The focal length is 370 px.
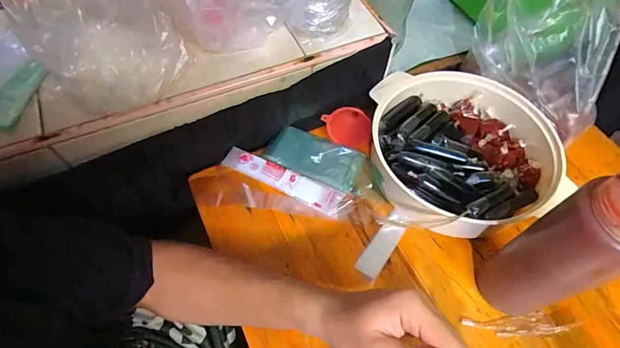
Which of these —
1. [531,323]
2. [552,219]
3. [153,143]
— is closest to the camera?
[552,219]

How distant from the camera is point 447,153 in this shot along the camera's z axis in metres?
0.46

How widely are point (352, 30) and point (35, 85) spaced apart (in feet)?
1.21

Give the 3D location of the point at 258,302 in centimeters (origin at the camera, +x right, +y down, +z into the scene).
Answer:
(-4.8, 11.9, 34.0)

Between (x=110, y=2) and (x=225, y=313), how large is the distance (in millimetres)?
317

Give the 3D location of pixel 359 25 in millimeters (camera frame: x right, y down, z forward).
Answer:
(64, -192, 475)

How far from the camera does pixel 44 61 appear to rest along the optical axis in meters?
0.33

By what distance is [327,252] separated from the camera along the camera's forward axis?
1.516 feet

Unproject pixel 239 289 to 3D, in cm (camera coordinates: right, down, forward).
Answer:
(-6.7, 11.1, 35.2)

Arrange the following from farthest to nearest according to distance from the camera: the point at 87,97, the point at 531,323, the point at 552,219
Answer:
the point at 531,323, the point at 87,97, the point at 552,219

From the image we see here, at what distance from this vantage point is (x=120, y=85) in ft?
1.21

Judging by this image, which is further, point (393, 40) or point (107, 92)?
point (393, 40)

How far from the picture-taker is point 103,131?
393 mm

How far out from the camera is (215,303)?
359 millimetres

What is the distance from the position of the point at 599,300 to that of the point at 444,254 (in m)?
0.18

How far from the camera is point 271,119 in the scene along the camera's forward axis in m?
0.49

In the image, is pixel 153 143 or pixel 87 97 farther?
pixel 153 143

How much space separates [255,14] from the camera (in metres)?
0.41

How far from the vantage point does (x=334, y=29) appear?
0.45 metres

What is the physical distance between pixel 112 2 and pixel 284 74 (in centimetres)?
18.8

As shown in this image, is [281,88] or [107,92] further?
[281,88]

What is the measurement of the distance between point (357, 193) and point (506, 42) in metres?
0.31

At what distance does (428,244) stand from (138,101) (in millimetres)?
380
